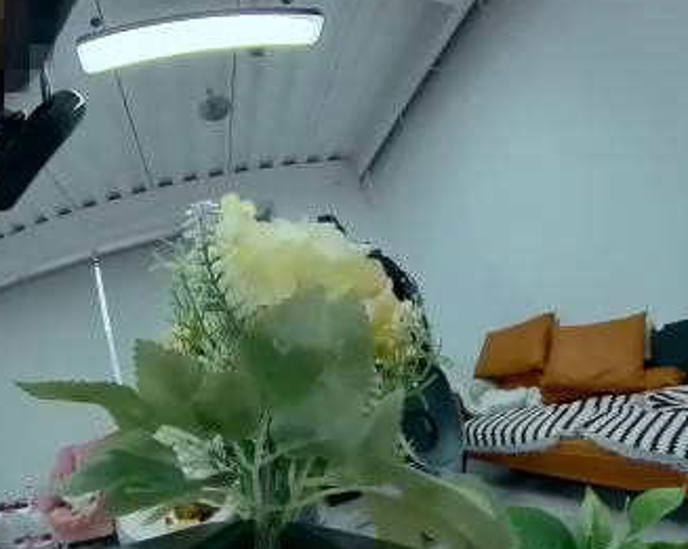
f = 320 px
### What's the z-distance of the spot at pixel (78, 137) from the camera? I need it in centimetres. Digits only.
175.7

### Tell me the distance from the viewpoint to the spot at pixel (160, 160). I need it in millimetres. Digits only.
2395

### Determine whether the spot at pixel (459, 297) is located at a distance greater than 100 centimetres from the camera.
Yep.

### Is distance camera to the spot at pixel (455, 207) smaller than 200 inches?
Yep.

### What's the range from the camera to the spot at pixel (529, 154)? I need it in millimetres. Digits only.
1876

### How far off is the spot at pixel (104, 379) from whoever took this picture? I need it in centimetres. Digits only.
211.8

